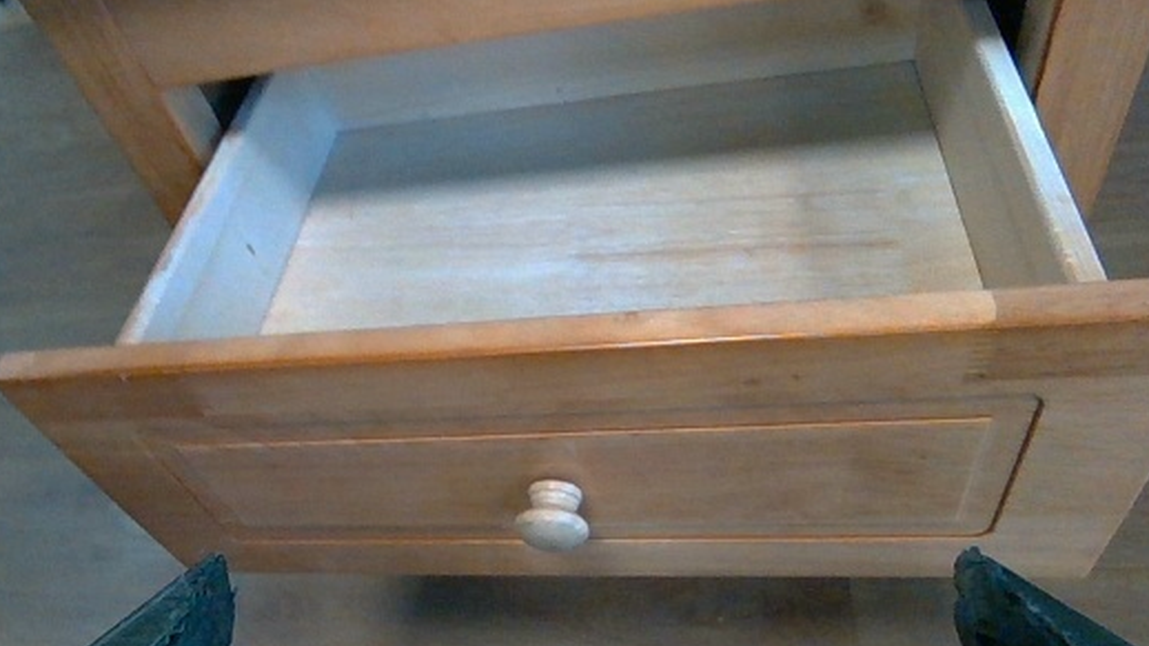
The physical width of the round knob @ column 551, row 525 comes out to two centimetres.
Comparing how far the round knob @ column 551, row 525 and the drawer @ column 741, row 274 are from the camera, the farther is the drawer.
